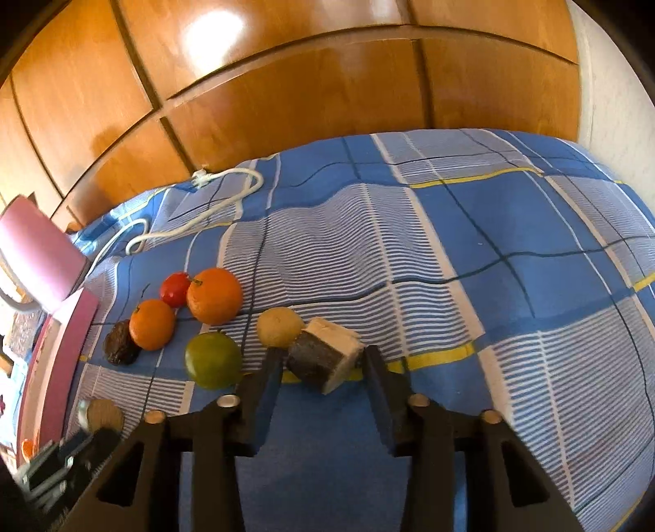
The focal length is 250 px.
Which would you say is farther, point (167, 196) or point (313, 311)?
point (167, 196)

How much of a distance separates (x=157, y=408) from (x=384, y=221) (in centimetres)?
21.0

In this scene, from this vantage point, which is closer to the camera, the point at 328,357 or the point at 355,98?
the point at 328,357

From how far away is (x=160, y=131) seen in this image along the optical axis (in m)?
0.289

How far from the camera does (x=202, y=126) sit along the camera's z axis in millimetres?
298

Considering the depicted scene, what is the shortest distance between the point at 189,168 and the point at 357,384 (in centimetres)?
41.8

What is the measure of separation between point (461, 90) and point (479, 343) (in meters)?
0.374

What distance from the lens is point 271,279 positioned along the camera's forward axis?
17.4cm

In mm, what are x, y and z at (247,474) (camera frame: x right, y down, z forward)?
(-36, 93, 93)

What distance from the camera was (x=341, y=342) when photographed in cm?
10.5

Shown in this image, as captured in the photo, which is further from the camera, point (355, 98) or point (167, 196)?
point (167, 196)

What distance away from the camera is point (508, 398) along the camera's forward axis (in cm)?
7.9

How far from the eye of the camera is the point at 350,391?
0.367 feet

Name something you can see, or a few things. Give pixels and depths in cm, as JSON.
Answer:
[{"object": "tan round fruit", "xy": [279, 326], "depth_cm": 12.9}, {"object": "green fruit", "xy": [213, 360], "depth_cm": 11.7}, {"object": "dark fruit", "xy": [120, 348], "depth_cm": 14.9}, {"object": "red fruit", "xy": [175, 289], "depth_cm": 17.5}, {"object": "blue checked bedspread", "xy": [491, 246], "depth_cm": 13.8}]

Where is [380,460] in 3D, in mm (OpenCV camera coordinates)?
(25, 74, 86)

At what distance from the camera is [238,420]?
7.0 centimetres

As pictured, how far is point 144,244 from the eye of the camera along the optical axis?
254mm

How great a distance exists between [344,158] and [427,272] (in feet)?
0.594
